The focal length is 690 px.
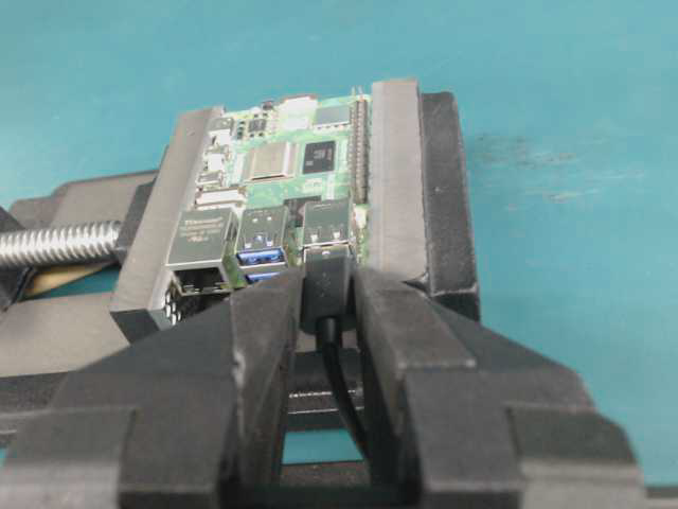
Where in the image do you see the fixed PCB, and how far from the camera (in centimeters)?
[286, 174], 22.1 centimeters

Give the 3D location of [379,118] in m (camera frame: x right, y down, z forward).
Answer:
(0.015, -0.049, 0.233)

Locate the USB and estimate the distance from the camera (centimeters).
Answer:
(325, 284), 16.2 centimeters

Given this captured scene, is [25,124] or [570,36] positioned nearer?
[570,36]

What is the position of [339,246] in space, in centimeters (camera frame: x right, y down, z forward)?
(0.1, -0.4, 17.5)

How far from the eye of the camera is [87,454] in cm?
6.5

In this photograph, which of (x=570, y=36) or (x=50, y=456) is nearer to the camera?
(x=50, y=456)

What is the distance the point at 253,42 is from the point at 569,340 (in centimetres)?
30.5

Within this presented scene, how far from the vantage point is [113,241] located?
237mm

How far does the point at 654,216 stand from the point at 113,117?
0.298 metres

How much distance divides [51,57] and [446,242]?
411 mm

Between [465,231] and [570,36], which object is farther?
[570,36]

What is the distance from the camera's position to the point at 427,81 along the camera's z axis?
35.9 cm

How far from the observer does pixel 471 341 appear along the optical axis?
96 millimetres

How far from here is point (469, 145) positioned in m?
0.310

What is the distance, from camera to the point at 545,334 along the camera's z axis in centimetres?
22.4

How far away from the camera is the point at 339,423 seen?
211 mm

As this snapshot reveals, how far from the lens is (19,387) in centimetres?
22.2

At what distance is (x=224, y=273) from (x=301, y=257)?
21 millimetres
